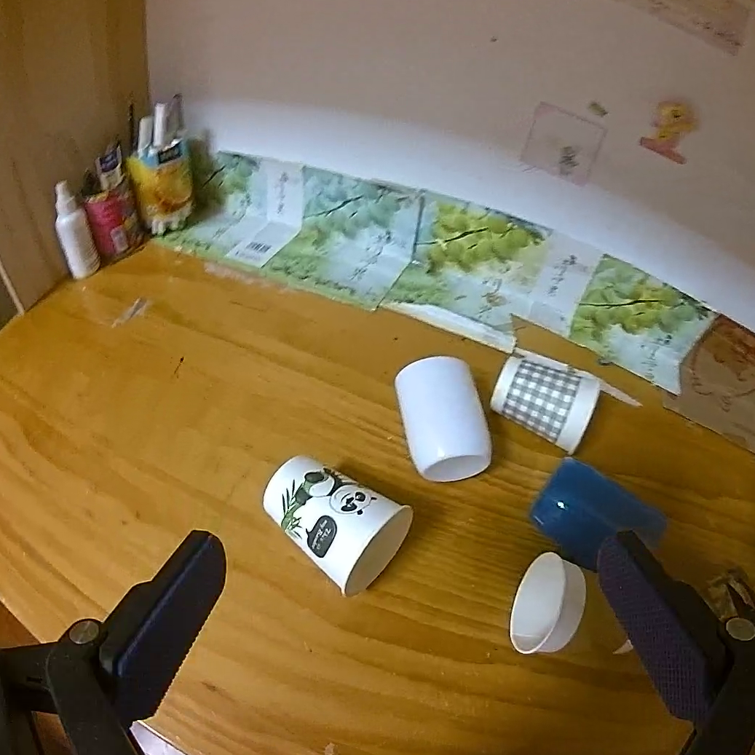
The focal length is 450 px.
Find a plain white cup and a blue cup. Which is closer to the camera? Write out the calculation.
Plain white cup: at (440, 407), depth ≈ 34.1 cm
Blue cup: at (578, 509), depth ≈ 30.4 cm
Compare the depths: 30.4 < 34.1
Closer: blue cup
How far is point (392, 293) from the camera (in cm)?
49.2
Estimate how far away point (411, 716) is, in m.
0.248
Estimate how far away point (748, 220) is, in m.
0.328
